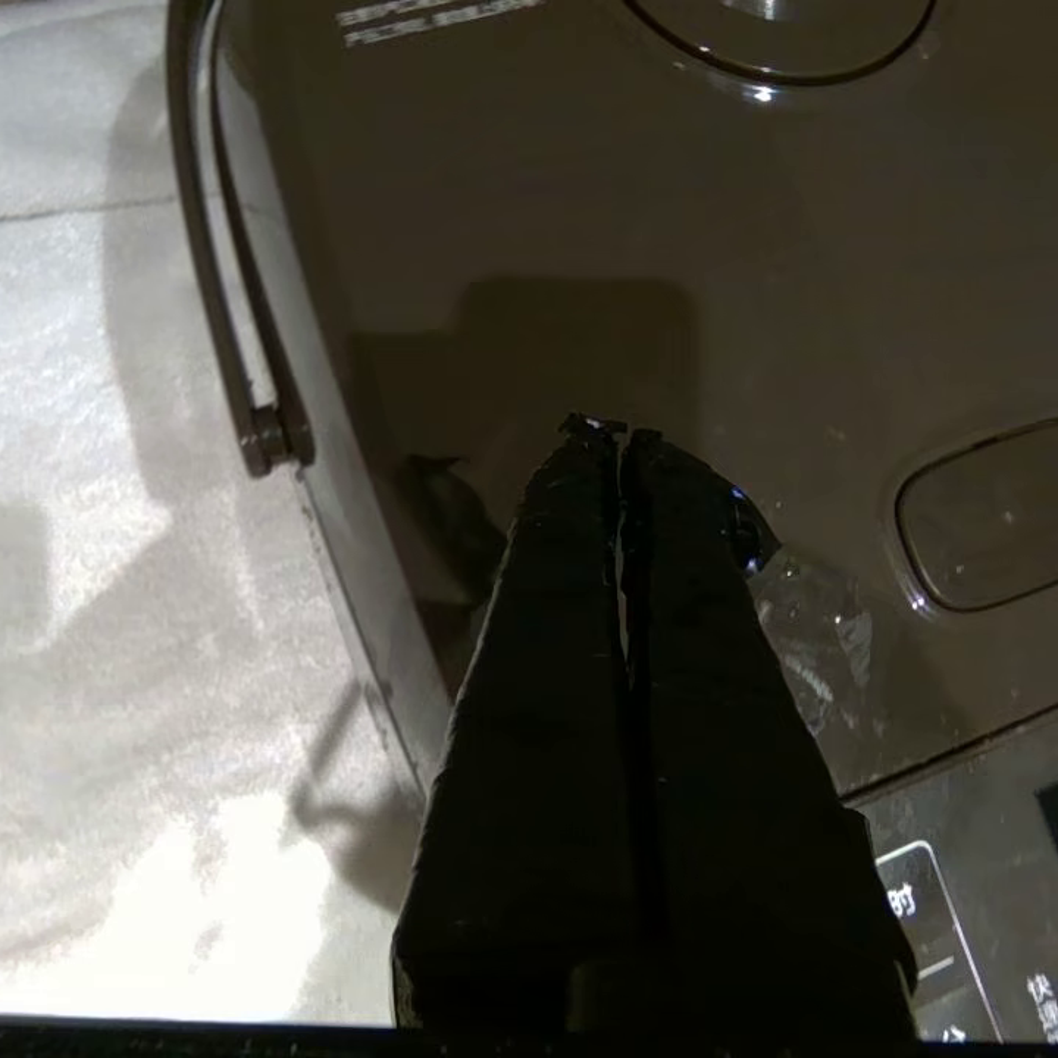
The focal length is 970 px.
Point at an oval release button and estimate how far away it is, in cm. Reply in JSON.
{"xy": [1017, 512], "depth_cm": 19.1}
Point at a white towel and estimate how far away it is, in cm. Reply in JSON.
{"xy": [109, 769], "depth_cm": 36.0}
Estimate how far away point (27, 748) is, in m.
0.357
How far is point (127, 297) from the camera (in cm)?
39.9
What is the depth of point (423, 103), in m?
0.196
